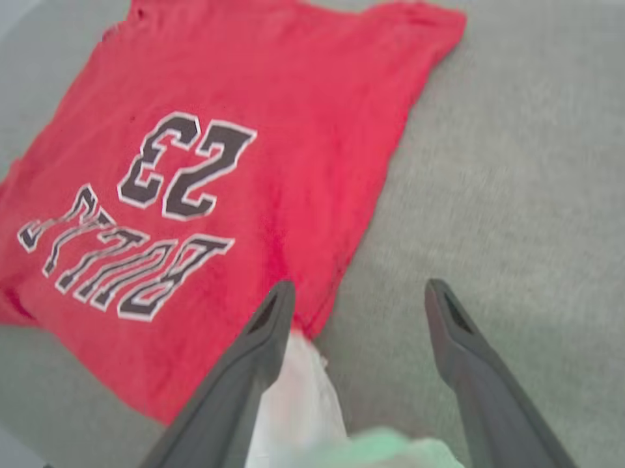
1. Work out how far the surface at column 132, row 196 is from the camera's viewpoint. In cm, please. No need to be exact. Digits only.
25
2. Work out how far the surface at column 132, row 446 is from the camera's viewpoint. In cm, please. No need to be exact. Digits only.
21
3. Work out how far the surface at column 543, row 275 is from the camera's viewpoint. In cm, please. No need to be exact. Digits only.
16
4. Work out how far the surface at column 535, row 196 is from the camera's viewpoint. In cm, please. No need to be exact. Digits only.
18
